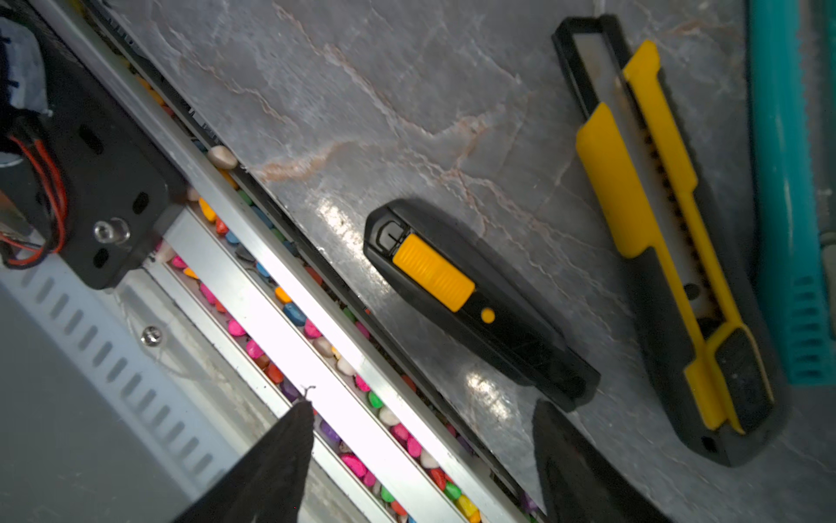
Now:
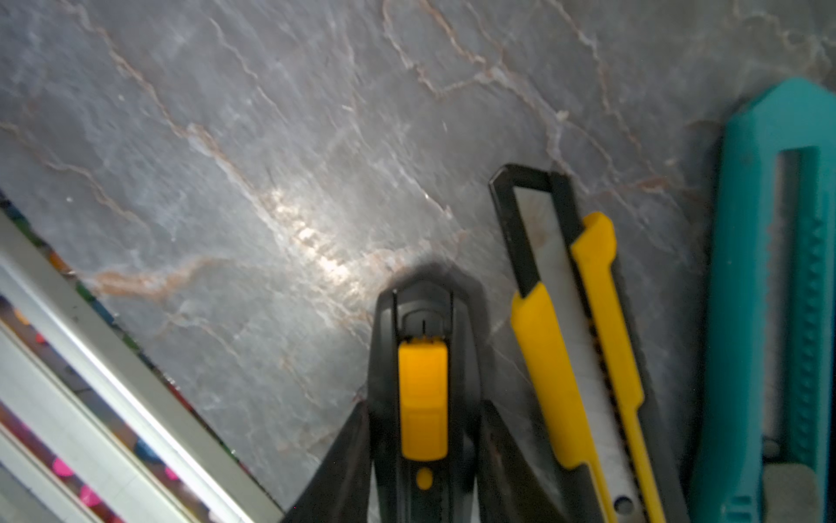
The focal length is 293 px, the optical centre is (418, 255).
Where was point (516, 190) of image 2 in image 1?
[574, 36]
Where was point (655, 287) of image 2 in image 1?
[702, 116]
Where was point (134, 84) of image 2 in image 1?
[288, 23]
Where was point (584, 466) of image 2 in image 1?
[650, 248]
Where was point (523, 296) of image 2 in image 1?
[587, 118]
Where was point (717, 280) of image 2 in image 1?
[757, 95]
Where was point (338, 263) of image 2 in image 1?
[434, 132]
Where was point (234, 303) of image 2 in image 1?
[358, 175]
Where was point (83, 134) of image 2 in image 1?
[255, 65]
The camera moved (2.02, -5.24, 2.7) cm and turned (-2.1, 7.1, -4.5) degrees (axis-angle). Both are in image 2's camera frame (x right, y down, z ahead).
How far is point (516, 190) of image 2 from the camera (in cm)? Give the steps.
In image 1: (574, 36)
Lens distortion: small, but non-square pixels can throw off triangulation
Depth ≈ 7.3 cm
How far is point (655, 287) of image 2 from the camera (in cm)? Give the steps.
In image 1: (702, 116)
Lens distortion: small, but non-square pixels can throw off triangulation
Depth ≈ 8.9 cm
